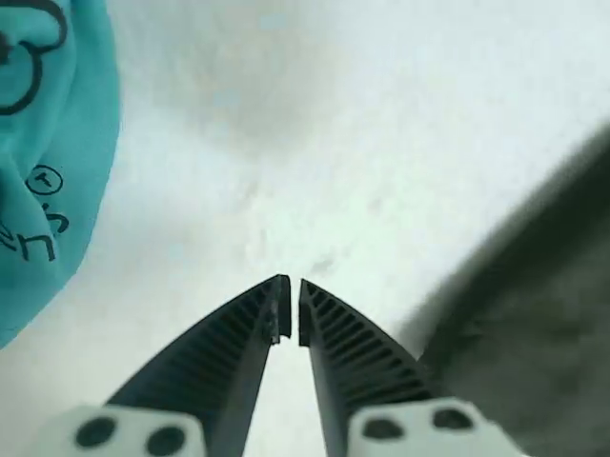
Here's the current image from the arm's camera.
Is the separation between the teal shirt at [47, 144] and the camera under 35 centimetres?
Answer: yes
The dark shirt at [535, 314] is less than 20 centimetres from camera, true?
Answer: yes
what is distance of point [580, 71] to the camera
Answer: 15.2 centimetres
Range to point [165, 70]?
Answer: 14.9 centimetres
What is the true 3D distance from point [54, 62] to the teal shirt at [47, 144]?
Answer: 2.7 centimetres
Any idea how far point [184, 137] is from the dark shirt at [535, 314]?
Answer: 14.6 centimetres
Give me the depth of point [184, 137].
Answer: 15.7 centimetres
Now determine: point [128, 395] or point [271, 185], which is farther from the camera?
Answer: point [271, 185]
